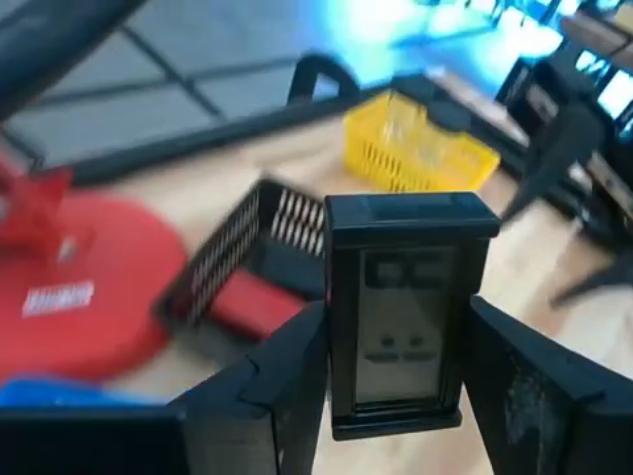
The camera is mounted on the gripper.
Measured from the camera, is the small black rectangle at (397, 310) farther than the spot at (507, 367)? True or false?
True
Work out how far the spot at (478, 451) is from the camera's viewpoint.
0.284 metres
Is the distance from the camera to the spot at (272, 169) greater than the distance to the spot at (161, 129)? True or false?
False
Relative to the camera, is the spot at (306, 405) nearer than the spot at (222, 81)? True or false?
True
